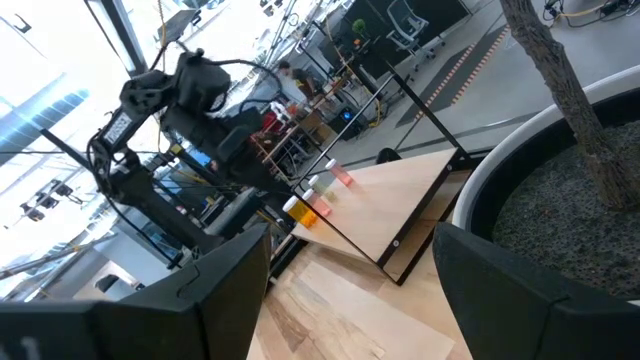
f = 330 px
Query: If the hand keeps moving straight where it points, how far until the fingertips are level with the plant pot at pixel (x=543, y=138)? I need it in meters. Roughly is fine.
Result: 0.08 meters
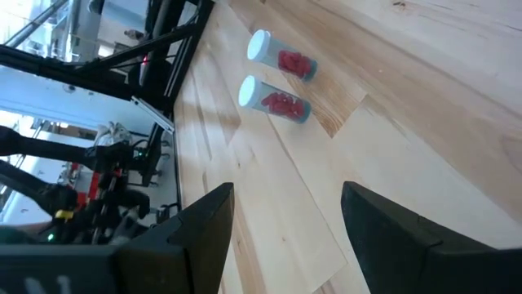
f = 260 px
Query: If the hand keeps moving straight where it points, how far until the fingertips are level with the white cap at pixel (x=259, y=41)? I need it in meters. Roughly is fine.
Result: 0.13 meters
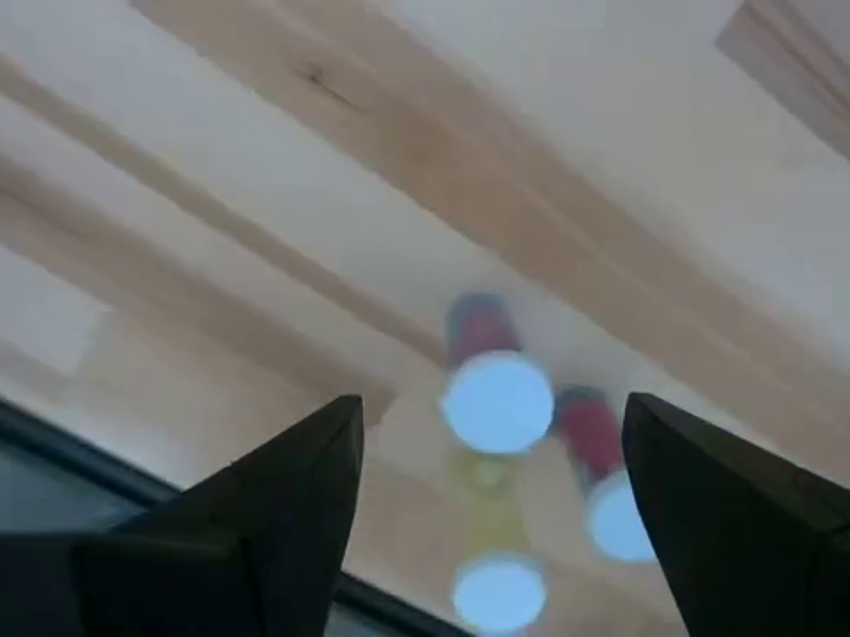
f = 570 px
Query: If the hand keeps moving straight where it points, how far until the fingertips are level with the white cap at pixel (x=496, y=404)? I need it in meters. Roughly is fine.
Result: 0.03 meters
